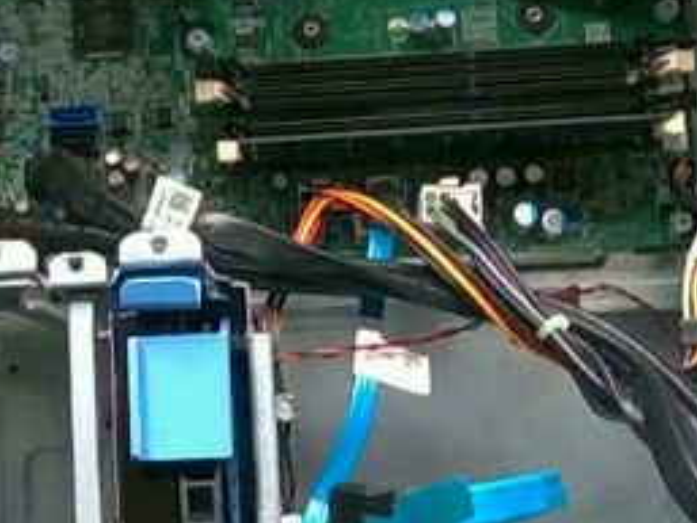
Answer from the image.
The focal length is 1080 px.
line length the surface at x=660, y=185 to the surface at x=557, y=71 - 2in
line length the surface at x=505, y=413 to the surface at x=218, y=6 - 7in
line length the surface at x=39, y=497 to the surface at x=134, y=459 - 6in
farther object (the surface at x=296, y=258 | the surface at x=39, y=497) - The surface at x=39, y=497
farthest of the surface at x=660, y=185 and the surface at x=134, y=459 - The surface at x=660, y=185
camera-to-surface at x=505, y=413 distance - 15in
